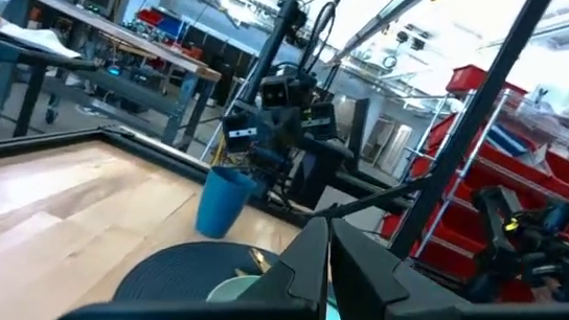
Q1. closer to camera: the spot at pixel (459, 90) or the spot at pixel (567, 134)?
A1. The spot at pixel (567, 134)

Q2. Distance from camera to the spot at pixel (123, 172): does it exceed 0.9 ft? (Y/N)
A2. Y

Q3. How far is the spot at pixel (459, 90) located from the spot at pixel (33, 205)?
A3. 11.7 ft

Q4. checking depth order, the spot at pixel (281, 25) or the spot at pixel (33, 205) nearer the camera?
A4. The spot at pixel (33, 205)

Q5. Depth comparison between the spot at pixel (3, 175) and the spot at pixel (347, 123): which is farther?
A5. The spot at pixel (347, 123)

